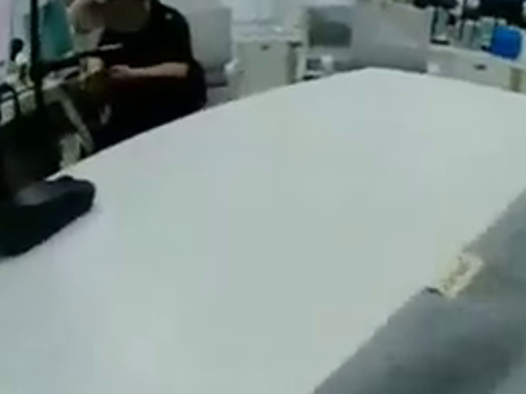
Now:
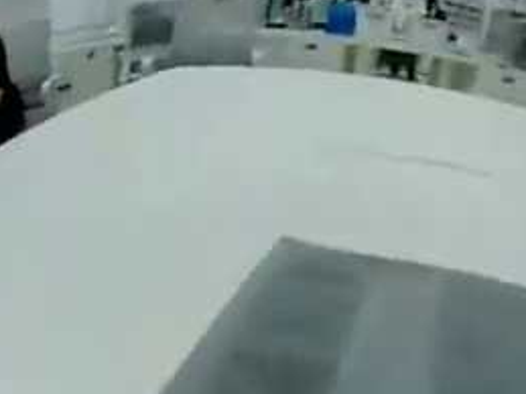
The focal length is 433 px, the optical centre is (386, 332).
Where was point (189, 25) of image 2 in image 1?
[366, 31]
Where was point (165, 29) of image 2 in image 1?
[342, 33]
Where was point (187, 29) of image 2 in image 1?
[365, 35]
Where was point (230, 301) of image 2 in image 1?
[497, 213]
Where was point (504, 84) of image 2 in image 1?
out of view
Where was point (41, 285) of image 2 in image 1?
[350, 183]
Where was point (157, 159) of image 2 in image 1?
[404, 131]
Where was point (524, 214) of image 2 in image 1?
out of view
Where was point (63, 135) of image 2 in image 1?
[300, 103]
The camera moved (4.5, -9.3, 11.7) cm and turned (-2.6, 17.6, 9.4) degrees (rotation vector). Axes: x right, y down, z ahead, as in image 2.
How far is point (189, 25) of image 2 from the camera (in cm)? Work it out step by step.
Match in image 1: (366, 31)
Lens distortion: too large to triangulate
Depth by eye ~ 161.0 cm
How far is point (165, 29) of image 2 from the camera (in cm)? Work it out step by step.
Match in image 1: (342, 33)
Lens distortion: too large to triangulate
Depth by eye ~ 161.1 cm
